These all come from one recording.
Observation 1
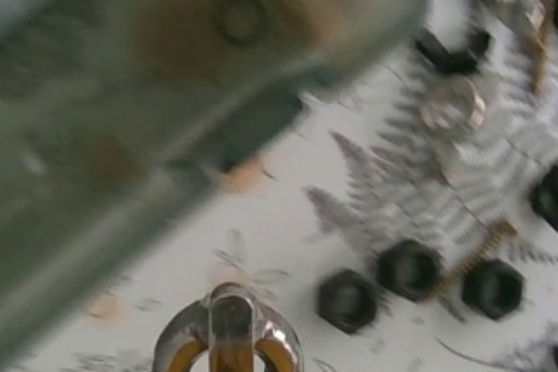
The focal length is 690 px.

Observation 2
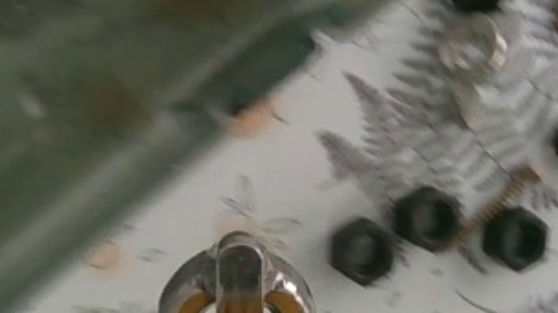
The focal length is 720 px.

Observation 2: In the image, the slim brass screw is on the right.
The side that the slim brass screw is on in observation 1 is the right.
